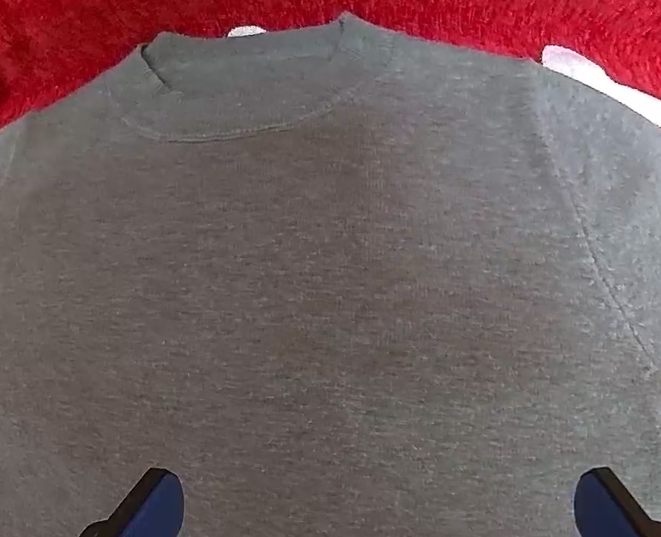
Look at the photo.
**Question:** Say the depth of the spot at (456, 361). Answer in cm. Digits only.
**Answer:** 18.0

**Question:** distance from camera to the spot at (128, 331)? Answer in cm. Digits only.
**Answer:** 19.8

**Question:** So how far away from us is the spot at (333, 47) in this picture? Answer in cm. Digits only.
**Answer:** 24.7

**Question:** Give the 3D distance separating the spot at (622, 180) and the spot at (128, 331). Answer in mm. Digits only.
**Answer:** 251

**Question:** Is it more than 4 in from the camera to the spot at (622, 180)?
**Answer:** Yes

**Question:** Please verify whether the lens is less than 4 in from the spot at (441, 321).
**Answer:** No

